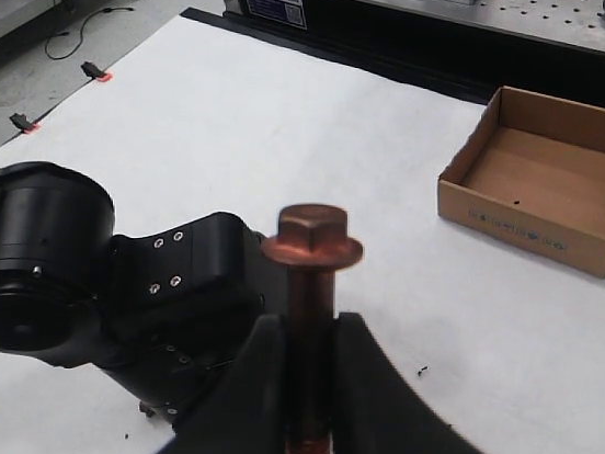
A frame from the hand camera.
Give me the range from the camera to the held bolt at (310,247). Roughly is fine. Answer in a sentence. It's roughly 9 cm from the lens.
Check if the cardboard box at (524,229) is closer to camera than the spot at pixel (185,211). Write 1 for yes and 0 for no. 1
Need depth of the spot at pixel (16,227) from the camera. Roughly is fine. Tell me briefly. 24 cm or so.
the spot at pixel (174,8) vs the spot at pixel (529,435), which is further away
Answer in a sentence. The more distant is the spot at pixel (174,8).
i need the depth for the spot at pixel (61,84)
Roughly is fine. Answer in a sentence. I'd say 197 cm.
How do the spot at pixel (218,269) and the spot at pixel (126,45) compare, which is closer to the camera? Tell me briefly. the spot at pixel (218,269)
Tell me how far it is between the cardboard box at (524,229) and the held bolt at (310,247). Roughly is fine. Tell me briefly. Somewhere around 42 cm.
